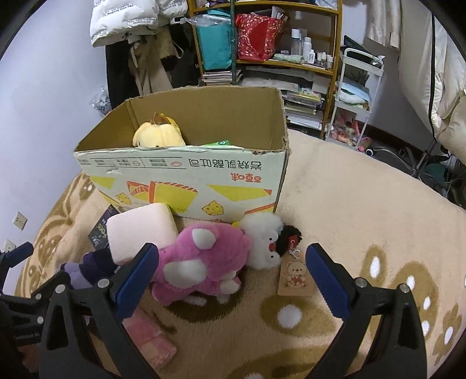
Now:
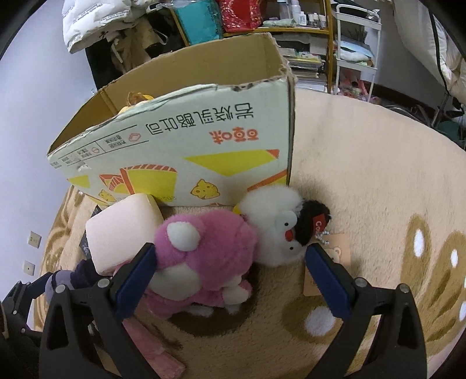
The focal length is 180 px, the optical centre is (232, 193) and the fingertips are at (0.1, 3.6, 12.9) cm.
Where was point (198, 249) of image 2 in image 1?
[212, 248]
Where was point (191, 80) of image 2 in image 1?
[208, 114]
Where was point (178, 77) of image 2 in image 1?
[197, 109]
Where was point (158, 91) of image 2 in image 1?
[178, 116]
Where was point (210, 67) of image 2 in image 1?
[226, 107]
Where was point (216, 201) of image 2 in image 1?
[219, 217]
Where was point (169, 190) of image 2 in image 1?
[185, 204]
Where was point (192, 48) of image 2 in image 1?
[215, 88]
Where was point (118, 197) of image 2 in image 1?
[135, 201]
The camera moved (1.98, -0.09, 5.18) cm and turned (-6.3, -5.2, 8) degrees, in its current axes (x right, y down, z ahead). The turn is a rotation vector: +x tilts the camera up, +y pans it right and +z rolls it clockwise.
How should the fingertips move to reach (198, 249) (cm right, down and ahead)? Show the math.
In image 1: (212, 248)
Lens distortion: small
Corrected for the turn = (212, 248) rotated by (6.3, 5.2, -8) degrees = (235, 228)
Parallax in x = 235 - 198 = 37 px
Pixels from centre = 235 - 232 = 3 px
Depth = (focal length * move right - pixels from centre * move ahead) / parallax = (180 * 1.98 - 3 * 5.18) / 37 = (356.4 - 15.54) / 37 = 340.86 / 37 = 9.2 cm
Right of the camera ≈ -1.8 cm
Down from the camera ≈ 3.0 cm
From the fingertips = (right, down, depth) - fingertips = (-1.8, 3.0, 9.2) - (0.1, 3.6, 12.9) = (-1.9, -0.6, -3.7) cm
Between the fingers? maybe
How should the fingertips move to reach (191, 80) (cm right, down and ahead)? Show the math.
In image 1: (208, 114)
Lens distortion: too large to triangulate
Depth by eye ≈ 18.5 cm
Right of the camera ≈ -5.0 cm
Down from the camera ≈ -13.9 cm
From the fingertips = (right, down, depth) - fingertips = (-5.0, -13.9, 18.5) - (0.1, 3.6, 12.9) = (-5.1, -17.5, 5.6) cm
Between the fingers? no
